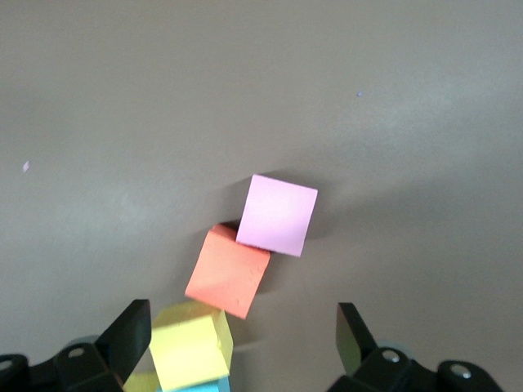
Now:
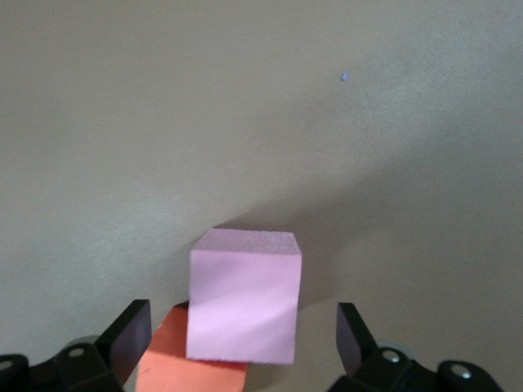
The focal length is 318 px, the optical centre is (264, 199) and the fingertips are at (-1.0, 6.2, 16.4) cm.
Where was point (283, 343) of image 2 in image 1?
[295, 241]
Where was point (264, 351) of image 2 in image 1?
[282, 244]
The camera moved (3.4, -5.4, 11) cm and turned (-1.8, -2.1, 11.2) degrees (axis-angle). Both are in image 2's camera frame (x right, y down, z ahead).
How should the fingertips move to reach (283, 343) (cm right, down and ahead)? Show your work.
Same point in image 1: (295, 241)
Lens distortion: small
Without the rotation = (295, 241) rotated by (1.8, 2.1, -11.2) degrees = (313, 223)
Disparity in y = 223 − 343 = -120 px
Pixels from centre = 223 − 199 = 24 px
Depth = (focal length × move down − pixels from centre × move ahead) ÷ disparity = (318 × (-5.4) − 24 × 11) ÷ (-120) = (-1717.2 − 264) ÷ (-120) = -1981.2 ÷ (-120) = 16.5 cm
Right of the camera = (x − centre x) × depth ÷ focal length = (283 − 264) × 16.5 ÷ 318 = 1.0 cm
Down from the camera = (y − centre y) × depth ÷ focal length = (343 − 199) × 16.5 ÷ 318 = 7.5 cm
From the fingertips = (right, down, depth) − fingertips = (1.0, 7.5, 16.5) − (-1.0, 6.2, 16.4) = (2.0, 1.3, 0.1) cm
Between the fingers? maybe
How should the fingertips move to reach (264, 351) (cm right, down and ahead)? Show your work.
Same point in image 1: (282, 244)
Lens distortion: small
Without the rotation = (282, 244) rotated by (1.8, 2.1, -11.2) degrees = (301, 229)
Disparity in y = 229 − 351 = -122 px
Pixels from centre = 229 − 199 = 30 px
Depth = (focal length × move down − pixels from centre × move ahead) ÷ disparity = (318 × (-5.4) − 30 × 11) ÷ (-122) = (-1717.2 − 330) ÷ (-122) = -2047.2 ÷ (-122) = 16.8 cm
Right of the camera = (x − centre x) × depth ÷ focal length = (264 − 264) × 16.8 ÷ 318 = 0.0 cm
Down from the camera = (y − centre y) × depth ÷ focal length = (351 − 199) × 16.8 ÷ 318 = 8.0 cm
From the fingertips = (right, down, depth) − fingertips = (0.0, 8.0, 16.8) − (-1.0, 6.2, 16.4) = (1.0, 1.8, 0.4) cm
Between the fingers? no
